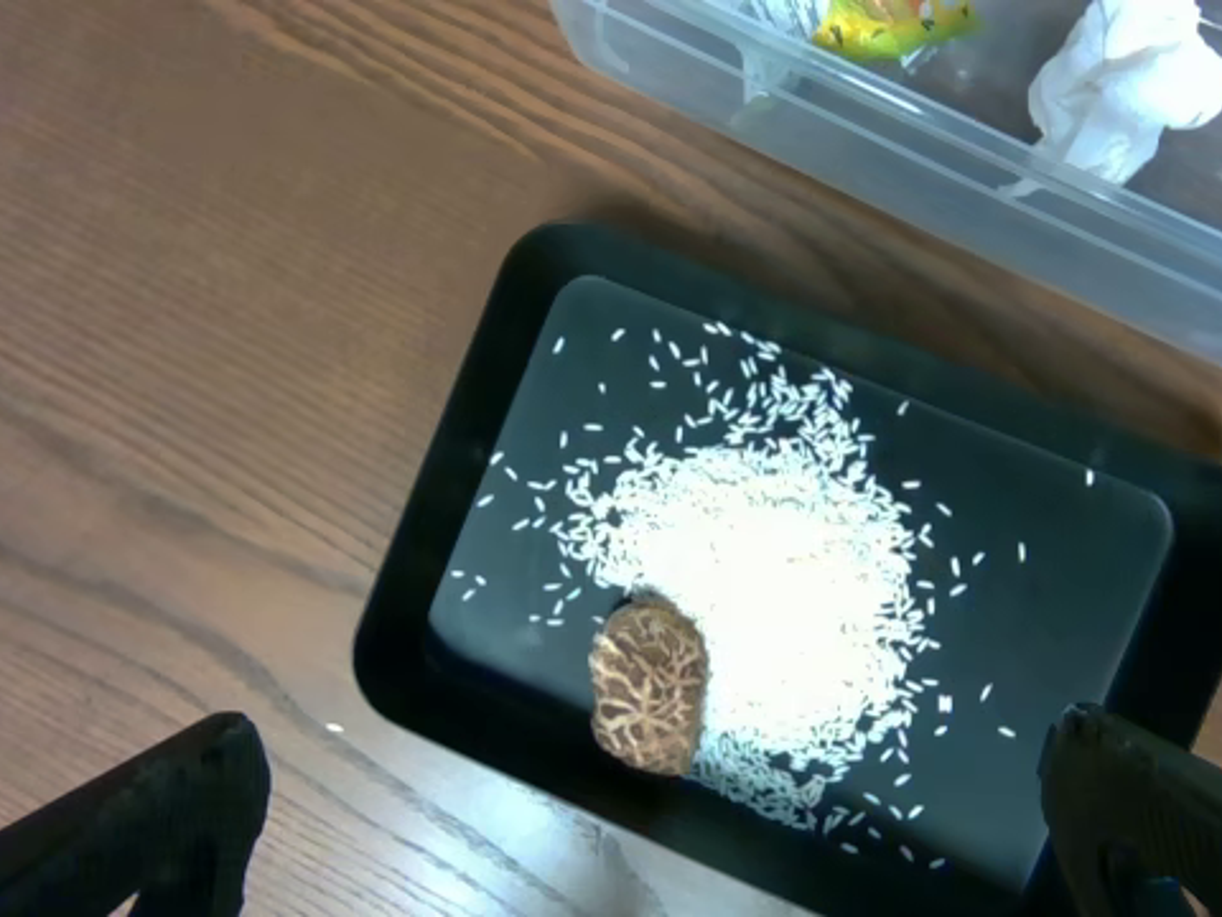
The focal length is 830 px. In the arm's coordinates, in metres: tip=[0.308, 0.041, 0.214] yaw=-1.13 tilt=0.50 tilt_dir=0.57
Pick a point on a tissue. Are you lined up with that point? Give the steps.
Tissue: pixel (1134, 80)
Spot straight below the gripper: (692, 574)
Offset right in the image ≈ 0.149 m
Offset up in the image ≈ 0.170 m
Image right, in the arm's axes = (cos(yaw), sin(yaw)) = (cos(-1.13), sin(-1.13)) = (0.427, -0.904)
Image up, in the arm's axes = (-sin(yaw), cos(yaw)) = (0.904, 0.427)
Move = offset right × image right + offset up × image up = 0.149 × (0.427, -0.904) + 0.170 × (0.904, 0.427) = (0.217, -0.062) m
New position = tip + move = (0.308, 0.041) + (0.217, -0.062) = (0.525, -0.021) m
Length of the move = √(0.217² + (-0.062)²) = 0.226 m
Lined up (within 0.02 m)? 0.226 ≥ 0.02, so no
